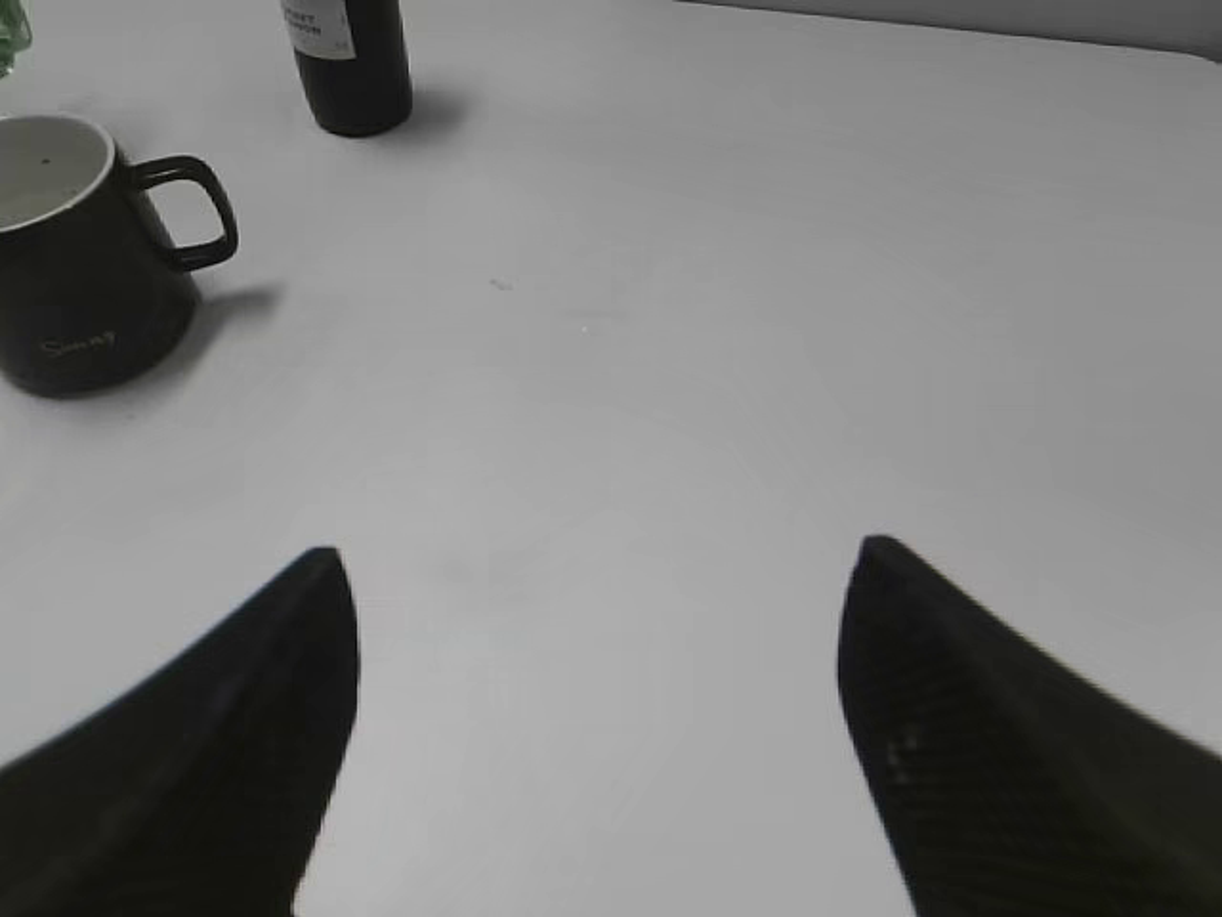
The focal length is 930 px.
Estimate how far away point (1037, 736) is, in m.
0.078
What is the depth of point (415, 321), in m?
0.440
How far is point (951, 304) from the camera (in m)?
0.450
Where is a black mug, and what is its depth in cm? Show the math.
Pixel: (100, 297)
Opposite edges: (118, 151), (118, 383)
Span in the image = 383 - 151 = 232 px
Physical span: about 9.7 cm
Depth = focal length * physical span / span in the image = 930 * 9.7 / 232 = 38.9 cm
